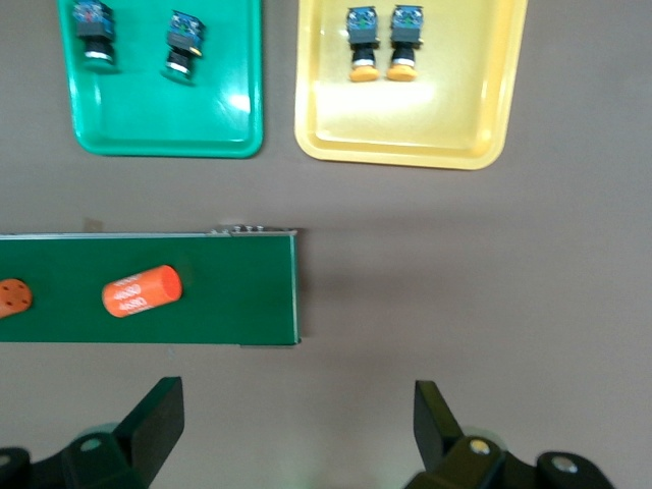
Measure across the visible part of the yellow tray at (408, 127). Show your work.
True size ~ 27.3 cm
Edges: (297, 76), (514, 85)
Apparent size = sqrt((514 - 297)**2 + (85 - 76)**2) = 217 px
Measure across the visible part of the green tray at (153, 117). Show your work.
True size ~ 25.5 cm
Edges: (67, 78), (262, 78)
Apparent size = 262 - 67 = 195 px
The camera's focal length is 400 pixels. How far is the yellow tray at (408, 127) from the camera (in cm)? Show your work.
Depth = focal length * true size / apparent size = 400 * 27.3 / 217 = 50.3 cm
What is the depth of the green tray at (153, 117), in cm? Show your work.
Depth = focal length * true size / apparent size = 400 * 25.5 / 195 = 52.3 cm
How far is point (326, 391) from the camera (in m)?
0.620
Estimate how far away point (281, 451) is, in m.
0.651
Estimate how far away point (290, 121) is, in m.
0.528
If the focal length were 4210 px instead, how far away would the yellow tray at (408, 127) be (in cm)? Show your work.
Depth = focal length * true size / apparent size = 4210 * 27.3 / 217 = 529.6 cm
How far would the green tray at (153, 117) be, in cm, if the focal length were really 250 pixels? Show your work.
Depth = focal length * true size / apparent size = 250 * 25.5 / 195 = 32.7 cm
